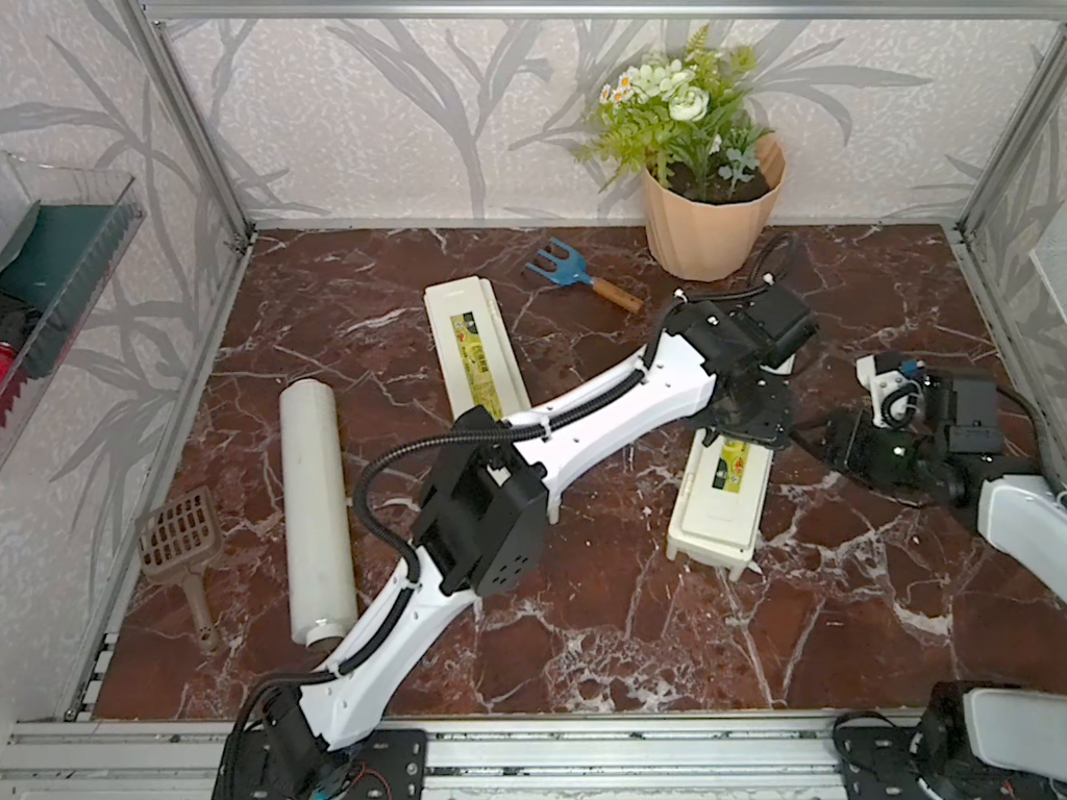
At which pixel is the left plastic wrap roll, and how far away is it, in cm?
(317, 507), 88.3 cm
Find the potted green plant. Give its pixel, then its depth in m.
(713, 192), 1.111 m
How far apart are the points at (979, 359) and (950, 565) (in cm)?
31.5
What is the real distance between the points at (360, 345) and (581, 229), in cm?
38.8
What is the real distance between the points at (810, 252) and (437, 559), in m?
0.81
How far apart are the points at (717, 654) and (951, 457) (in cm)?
33.4
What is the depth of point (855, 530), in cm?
91.1
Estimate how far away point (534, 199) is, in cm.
123.6
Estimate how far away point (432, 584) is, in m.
0.59
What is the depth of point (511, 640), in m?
0.83
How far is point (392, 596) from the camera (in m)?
0.61
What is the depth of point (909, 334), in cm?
110.1
